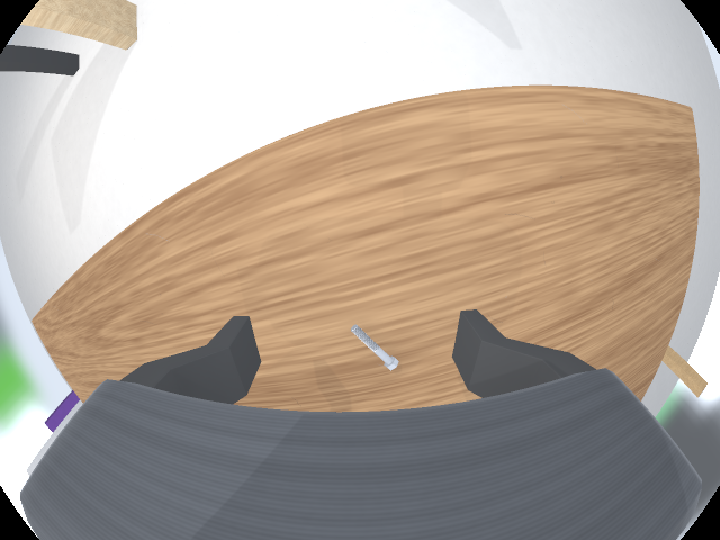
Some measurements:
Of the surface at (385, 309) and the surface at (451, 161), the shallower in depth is the surface at (451, 161).
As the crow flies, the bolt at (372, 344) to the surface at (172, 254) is eleven centimetres.
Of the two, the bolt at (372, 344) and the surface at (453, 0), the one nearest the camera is the bolt at (372, 344).
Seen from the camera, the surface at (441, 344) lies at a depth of twelve centimetres.
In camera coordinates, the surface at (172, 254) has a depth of eleven centimetres.
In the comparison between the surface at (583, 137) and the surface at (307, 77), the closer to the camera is the surface at (583, 137).
